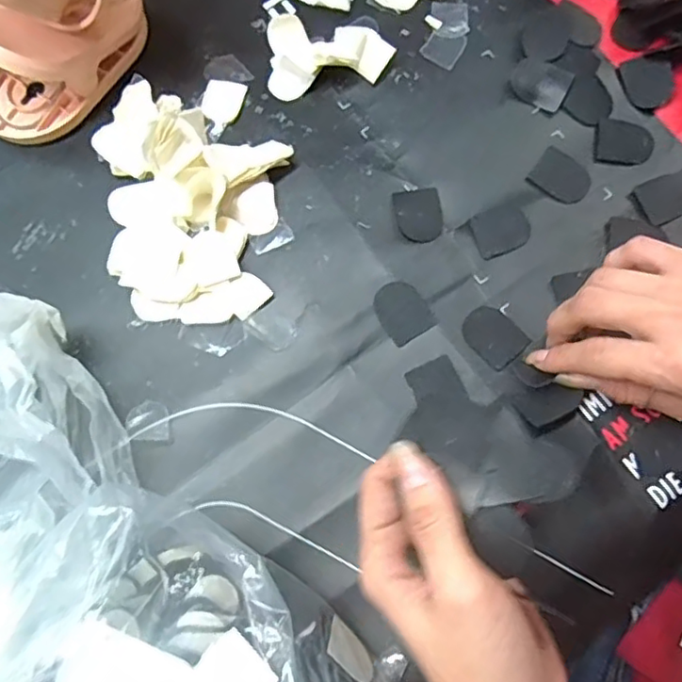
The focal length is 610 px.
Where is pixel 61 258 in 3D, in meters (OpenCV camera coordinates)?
(-0.165, -0.049, 0.359)

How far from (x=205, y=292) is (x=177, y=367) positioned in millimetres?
46

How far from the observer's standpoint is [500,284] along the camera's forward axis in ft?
1.170

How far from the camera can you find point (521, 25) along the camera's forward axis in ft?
1.285

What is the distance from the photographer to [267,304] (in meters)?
0.350

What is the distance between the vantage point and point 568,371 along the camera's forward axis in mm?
316

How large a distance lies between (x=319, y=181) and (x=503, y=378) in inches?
6.26

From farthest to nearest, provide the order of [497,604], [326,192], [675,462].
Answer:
[326,192], [675,462], [497,604]

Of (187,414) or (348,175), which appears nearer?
(187,414)

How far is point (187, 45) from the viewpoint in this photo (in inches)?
15.34

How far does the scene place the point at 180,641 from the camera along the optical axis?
260 mm

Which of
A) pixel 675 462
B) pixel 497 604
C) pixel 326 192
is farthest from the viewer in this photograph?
pixel 326 192

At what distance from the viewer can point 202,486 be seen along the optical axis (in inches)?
12.82

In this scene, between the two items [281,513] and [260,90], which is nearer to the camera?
[281,513]

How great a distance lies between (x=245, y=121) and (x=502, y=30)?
17.6 cm

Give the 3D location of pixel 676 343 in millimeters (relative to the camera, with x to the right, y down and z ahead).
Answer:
(151, 1, 274)

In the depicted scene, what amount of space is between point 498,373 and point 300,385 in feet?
0.366

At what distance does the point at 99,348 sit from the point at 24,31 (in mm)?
180

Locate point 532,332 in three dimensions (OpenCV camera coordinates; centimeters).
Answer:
(10.9, -0.5, 34.7)

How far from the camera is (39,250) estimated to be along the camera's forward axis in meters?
0.361

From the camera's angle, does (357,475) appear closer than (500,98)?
Yes

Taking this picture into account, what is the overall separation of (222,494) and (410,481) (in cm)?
12.8

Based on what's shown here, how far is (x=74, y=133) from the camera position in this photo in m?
0.379
